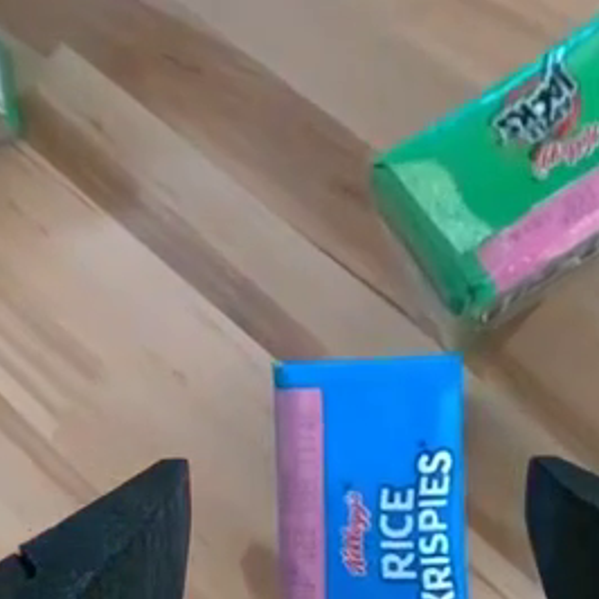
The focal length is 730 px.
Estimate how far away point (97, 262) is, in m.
0.31
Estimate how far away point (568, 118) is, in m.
0.15
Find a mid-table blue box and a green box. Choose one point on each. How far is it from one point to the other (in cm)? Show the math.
Mid-table blue box: at (374, 519), depth ≈ 15.0 cm
Green box: at (555, 158), depth ≈ 15.2 cm
Difference across the image ≈ 8.4 cm
Depth difference = 15.2 − 15.0 = 0.2 cm
Distance = √(difference across the image² + depth difference²) = √(8.4² + 0.2²) = 8.4 cm
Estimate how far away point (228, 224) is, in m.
0.30
